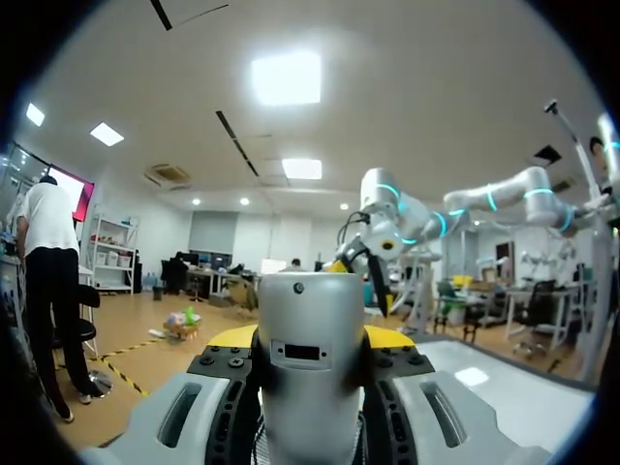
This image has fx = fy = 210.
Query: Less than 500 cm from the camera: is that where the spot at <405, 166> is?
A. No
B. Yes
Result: B.
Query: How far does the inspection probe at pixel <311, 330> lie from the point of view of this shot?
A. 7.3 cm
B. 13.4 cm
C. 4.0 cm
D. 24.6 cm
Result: A.
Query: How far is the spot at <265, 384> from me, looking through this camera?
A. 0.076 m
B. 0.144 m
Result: A.
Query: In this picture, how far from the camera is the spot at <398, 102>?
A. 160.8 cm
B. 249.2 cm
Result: A.
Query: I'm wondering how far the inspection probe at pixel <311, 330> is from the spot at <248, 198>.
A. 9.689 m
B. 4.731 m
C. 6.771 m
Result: B.
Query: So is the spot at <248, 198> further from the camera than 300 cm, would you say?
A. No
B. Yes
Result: B.
